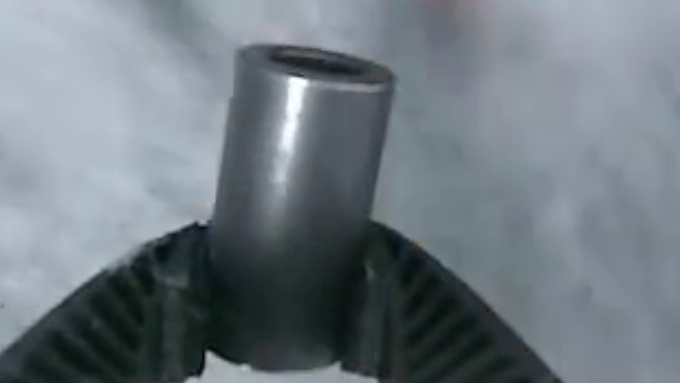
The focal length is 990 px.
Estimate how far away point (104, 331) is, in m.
0.105
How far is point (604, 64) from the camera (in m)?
0.158
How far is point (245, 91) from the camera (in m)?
0.115
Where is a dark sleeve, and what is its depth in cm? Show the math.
Pixel: (304, 174)
Edges: (216, 196), (370, 220)
Span in pixels = sqrt((370 - 216)^2 + (220 - 196)^2) = 156 px
Actual span ≈ 1.9 cm
Distance from the camera = focal length * actual span / span in pixels = 990 * 1.9 / 156 = 12.1 cm
